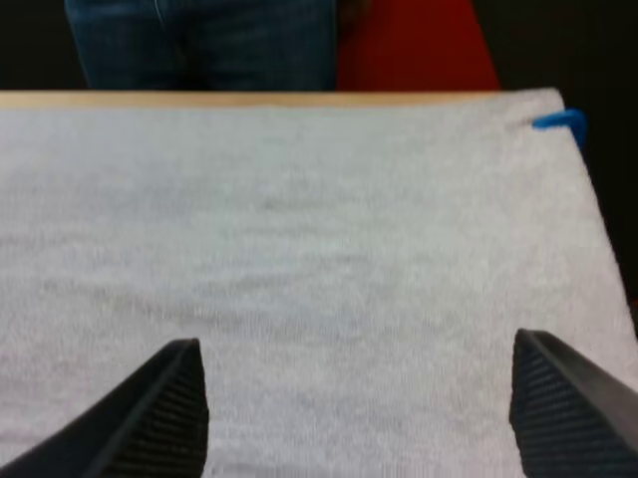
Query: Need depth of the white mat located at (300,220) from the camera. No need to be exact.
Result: 55 centimeters
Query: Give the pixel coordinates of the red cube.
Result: I don't see a red cube.
